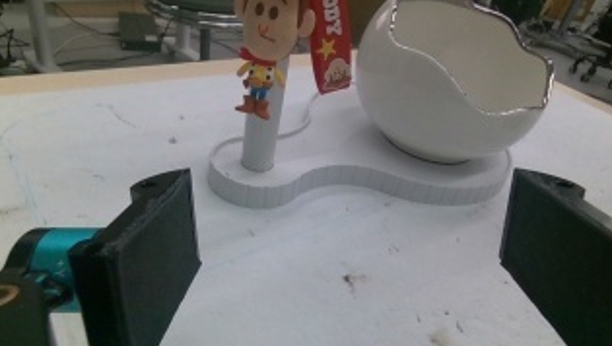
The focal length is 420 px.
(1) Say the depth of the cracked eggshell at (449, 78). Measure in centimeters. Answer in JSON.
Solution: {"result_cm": 24.6}
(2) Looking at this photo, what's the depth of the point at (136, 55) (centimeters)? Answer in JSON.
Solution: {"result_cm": 190.2}
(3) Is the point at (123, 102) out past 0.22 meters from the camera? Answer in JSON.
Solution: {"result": true}
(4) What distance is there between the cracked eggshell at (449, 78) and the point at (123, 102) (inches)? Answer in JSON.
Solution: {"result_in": 9.2}
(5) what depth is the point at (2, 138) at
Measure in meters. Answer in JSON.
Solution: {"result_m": 0.259}
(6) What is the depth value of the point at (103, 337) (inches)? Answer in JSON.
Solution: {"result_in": 2.7}
